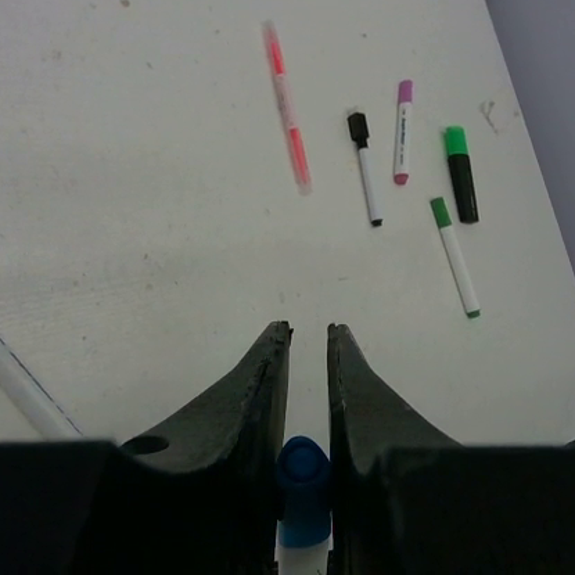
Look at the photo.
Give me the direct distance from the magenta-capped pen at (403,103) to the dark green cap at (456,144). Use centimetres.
7.6
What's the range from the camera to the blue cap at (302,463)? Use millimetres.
107
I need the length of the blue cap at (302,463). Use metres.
0.023
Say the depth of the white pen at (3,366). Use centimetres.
26.0
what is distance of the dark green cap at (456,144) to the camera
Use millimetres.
576
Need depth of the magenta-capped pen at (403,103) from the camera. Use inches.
21.5
